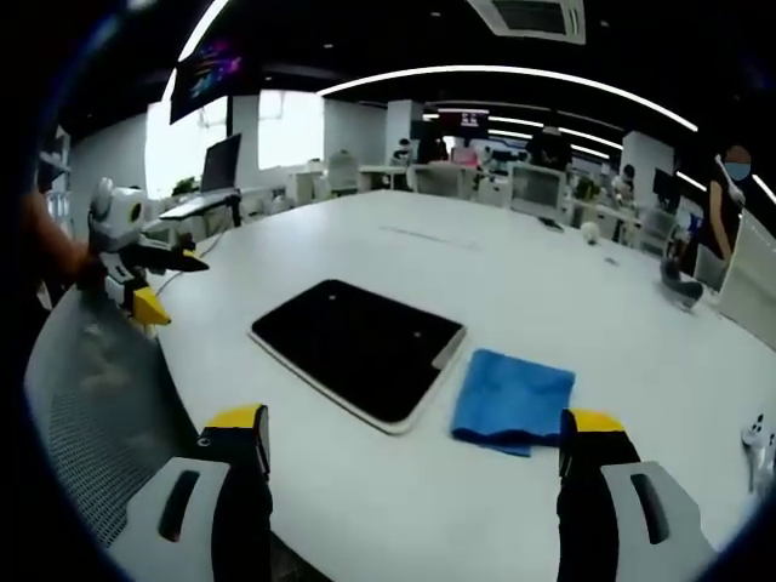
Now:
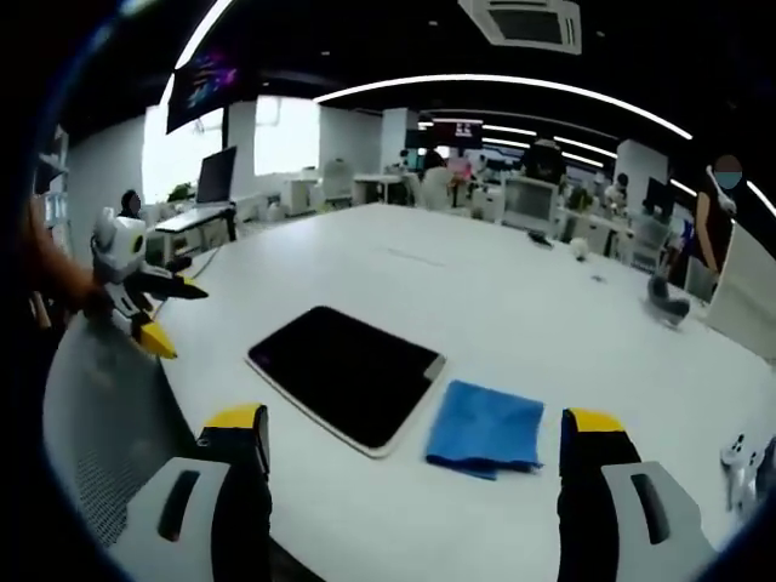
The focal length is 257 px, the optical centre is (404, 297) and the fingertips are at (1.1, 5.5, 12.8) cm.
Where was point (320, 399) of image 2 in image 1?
[331, 372]
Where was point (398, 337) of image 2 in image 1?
[416, 309]
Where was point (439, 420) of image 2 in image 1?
[464, 391]
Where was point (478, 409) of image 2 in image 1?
[505, 378]
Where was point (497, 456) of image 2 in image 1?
[533, 429]
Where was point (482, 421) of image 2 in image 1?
[512, 391]
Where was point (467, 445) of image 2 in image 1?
[497, 417]
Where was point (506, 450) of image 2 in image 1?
[541, 422]
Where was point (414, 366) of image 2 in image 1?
[433, 337]
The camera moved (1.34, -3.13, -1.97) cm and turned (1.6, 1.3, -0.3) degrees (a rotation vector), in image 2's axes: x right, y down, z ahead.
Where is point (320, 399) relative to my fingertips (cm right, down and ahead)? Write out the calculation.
Same point in image 1: (331, 372)
Lens distortion: too large to triangulate
Depth by eye ~ 24.9 cm
Right of the camera ~ -9.0 cm
Down from the camera ~ 11.0 cm
Offset = (right, down, depth) - fingertips = (-9.0, 11.0, 24.9) - (1.1, 5.5, 12.8) = (-10.1, 5.5, 12.1) cm
Between the fingers? no
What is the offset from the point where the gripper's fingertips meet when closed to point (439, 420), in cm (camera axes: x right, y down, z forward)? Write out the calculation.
Same point in image 1: (464, 391)
Lens distortion: too large to triangulate
Depth by eye ~ 22.7 cm
Right of the camera ~ 3.4 cm
Down from the camera ~ 11.9 cm
Offset = (right, down, depth) - fingertips = (3.4, 11.9, 22.7) - (1.1, 5.5, 12.8) = (2.3, 6.4, 9.9) cm
Between the fingers? no
